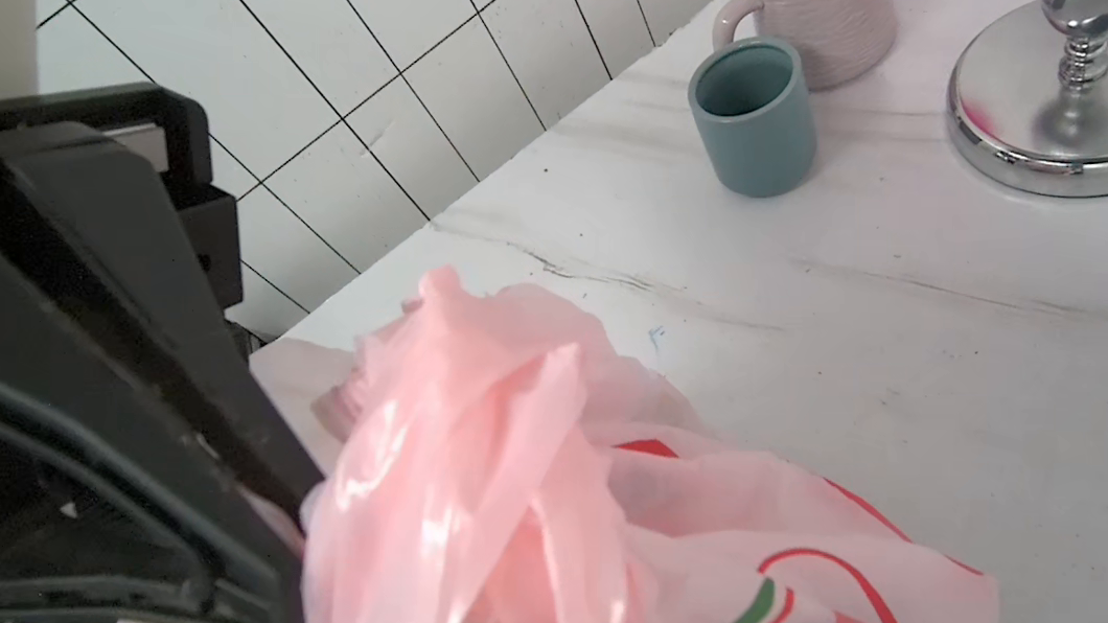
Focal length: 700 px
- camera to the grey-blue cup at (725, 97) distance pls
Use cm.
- About 48 cm.
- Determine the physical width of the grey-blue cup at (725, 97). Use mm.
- Looks like 70 mm.
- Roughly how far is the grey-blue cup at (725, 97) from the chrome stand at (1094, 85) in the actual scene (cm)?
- I'd say 22 cm.
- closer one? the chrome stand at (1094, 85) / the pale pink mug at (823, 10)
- The chrome stand is closer to the camera.
